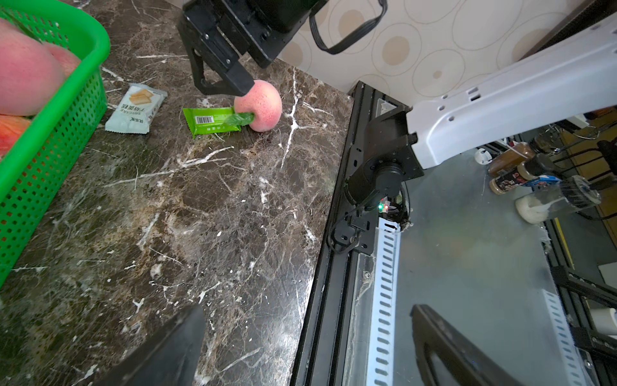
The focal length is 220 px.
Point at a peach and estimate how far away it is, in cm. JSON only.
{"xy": [260, 102], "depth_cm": 33.3}
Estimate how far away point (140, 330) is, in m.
0.228
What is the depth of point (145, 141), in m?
0.319
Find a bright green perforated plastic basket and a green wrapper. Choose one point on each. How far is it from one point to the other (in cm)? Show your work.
Bright green perforated plastic basket: pixel (63, 134), depth ~ 23.1 cm
Green wrapper: pixel (204, 119), depth ~ 34.7 cm
Offset across the image ~ 11.0 cm
Depth offset = 34.7 - 23.1 = 11.6 cm
Total distance = sqrt(offset across the image**2 + depth offset**2) = sqrt(11.0**2 + 11.6**2) = 16.0 cm
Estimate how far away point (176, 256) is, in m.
0.268
